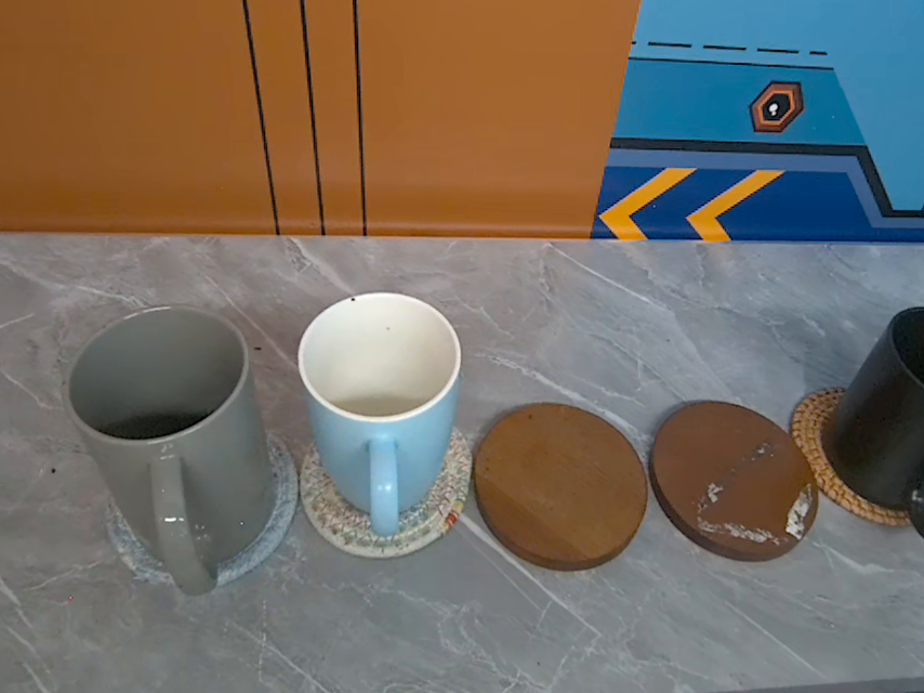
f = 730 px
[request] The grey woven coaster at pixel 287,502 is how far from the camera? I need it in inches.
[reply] It's roughly 16.9 in from the lens.
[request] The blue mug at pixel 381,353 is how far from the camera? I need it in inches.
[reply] It's roughly 16.5 in from the lens.
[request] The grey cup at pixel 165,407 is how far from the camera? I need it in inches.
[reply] It's roughly 15.4 in from the lens.
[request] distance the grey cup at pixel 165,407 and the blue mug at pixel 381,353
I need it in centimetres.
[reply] Somewhere around 11.7 cm.
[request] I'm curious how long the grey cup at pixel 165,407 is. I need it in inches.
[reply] Roughly 5.1 in at its longest.
